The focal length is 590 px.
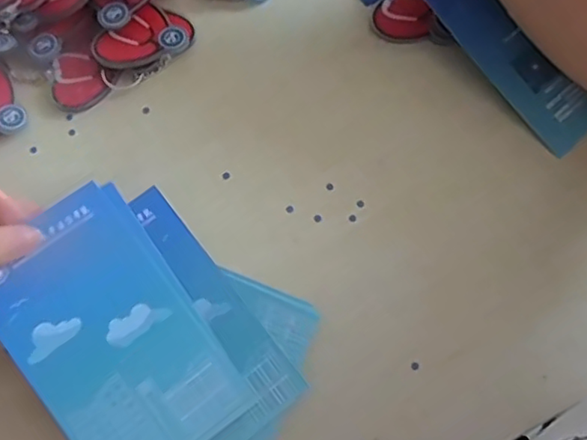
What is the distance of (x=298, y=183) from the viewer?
0.343 m

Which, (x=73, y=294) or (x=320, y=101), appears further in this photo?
(x=320, y=101)

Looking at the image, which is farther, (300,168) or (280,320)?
(300,168)

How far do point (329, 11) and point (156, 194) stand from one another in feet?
0.533

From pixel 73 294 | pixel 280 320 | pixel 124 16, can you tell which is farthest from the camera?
pixel 124 16

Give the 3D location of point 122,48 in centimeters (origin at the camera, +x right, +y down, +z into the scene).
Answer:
(-10.2, -10.3, 34.4)

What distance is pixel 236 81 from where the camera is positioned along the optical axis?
0.356 metres

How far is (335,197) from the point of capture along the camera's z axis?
34.3 cm

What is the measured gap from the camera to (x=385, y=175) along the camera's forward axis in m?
0.350

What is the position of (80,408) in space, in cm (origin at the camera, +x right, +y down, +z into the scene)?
(-10.0, 8.9, 27.0)

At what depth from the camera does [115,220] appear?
294mm

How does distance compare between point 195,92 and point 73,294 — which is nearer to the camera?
point 73,294

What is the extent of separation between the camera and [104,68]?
0.347 meters

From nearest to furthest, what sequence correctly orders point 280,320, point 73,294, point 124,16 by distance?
point 73,294 → point 280,320 → point 124,16

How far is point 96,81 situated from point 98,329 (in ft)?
0.504

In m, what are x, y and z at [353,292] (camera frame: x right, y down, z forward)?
(0.031, 0.039, 0.328)

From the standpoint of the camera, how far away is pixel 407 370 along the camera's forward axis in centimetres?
32.0

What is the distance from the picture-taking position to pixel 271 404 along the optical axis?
0.300 meters

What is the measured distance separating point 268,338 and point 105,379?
0.274 feet

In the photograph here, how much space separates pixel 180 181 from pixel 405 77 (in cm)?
14.8

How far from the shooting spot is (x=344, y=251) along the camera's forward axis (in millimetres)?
335

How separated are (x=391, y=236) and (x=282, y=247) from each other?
2.43 inches

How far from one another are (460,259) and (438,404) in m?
0.079
